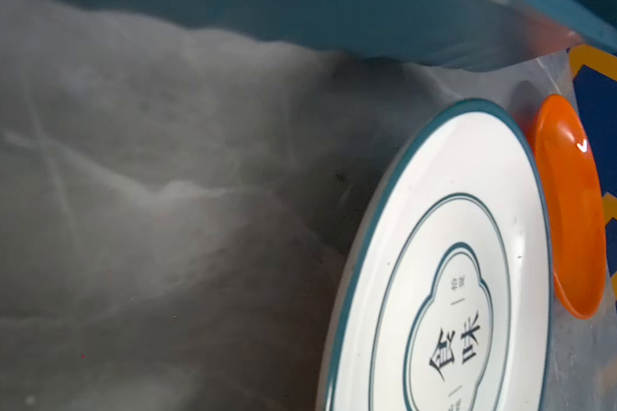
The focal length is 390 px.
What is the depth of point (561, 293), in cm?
25.3
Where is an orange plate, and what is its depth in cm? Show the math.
Position in the image: (556, 133)
Edges: (550, 96), (592, 315)
Apparent size = sqrt((592 - 550)**2 + (315 - 96)**2) = 223 px
Real size ~ 15.1 cm
Depth = focal length * real size / apparent size = 390 * 15.1 / 223 = 26.4 cm
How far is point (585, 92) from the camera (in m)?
0.444
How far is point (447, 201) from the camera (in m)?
0.153
